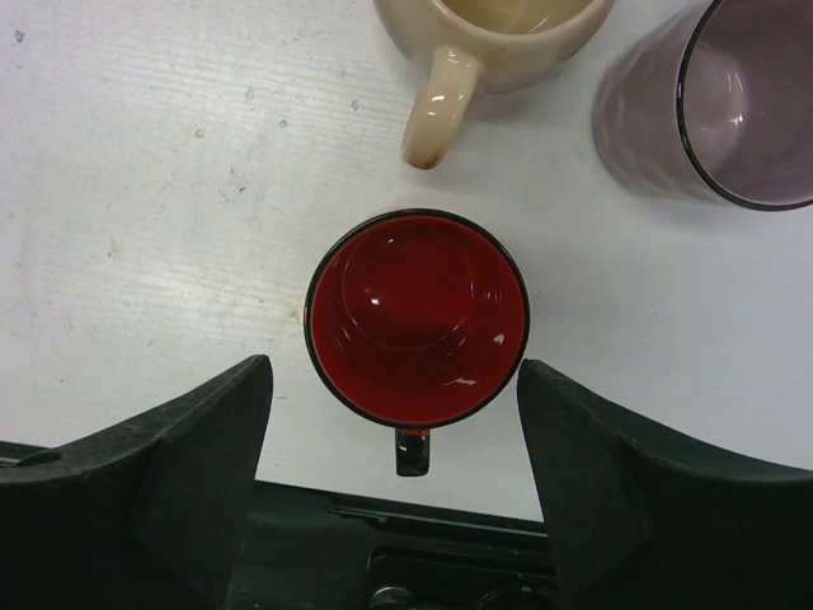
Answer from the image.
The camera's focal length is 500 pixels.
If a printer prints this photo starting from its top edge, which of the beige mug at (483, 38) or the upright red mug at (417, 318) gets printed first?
the beige mug
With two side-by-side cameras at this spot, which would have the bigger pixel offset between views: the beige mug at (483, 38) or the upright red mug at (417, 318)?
the beige mug
